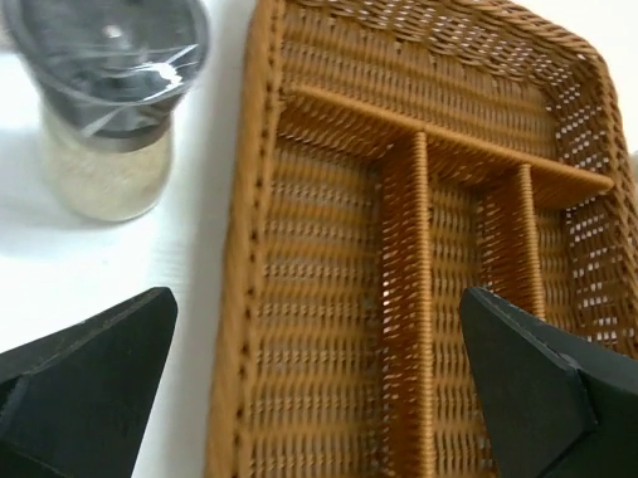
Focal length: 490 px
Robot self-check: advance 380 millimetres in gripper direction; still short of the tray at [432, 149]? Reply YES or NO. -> NO
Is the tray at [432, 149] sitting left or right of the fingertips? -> right
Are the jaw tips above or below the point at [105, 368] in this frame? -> above
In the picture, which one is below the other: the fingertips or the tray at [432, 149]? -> the fingertips
